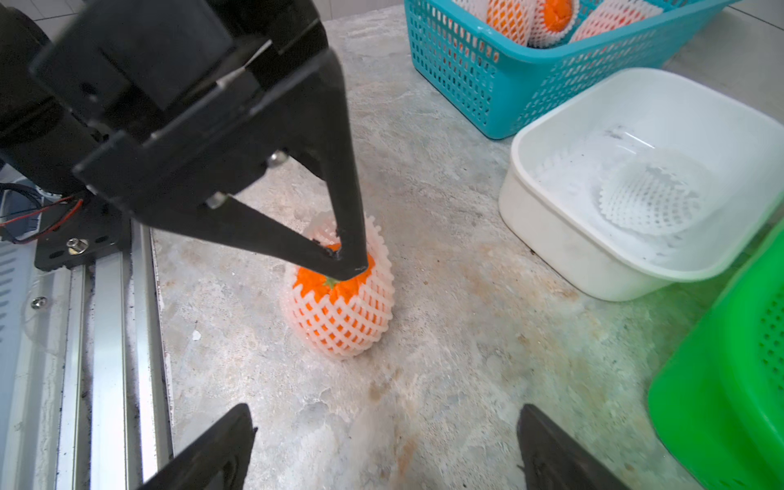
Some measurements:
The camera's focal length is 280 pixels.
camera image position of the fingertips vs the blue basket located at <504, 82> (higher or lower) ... lower
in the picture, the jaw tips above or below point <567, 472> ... above
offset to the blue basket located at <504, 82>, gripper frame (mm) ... right: 119 / up: 112 / forward: 251
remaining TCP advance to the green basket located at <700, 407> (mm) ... 41
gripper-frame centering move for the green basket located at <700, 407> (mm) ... right: 177 / down: 48
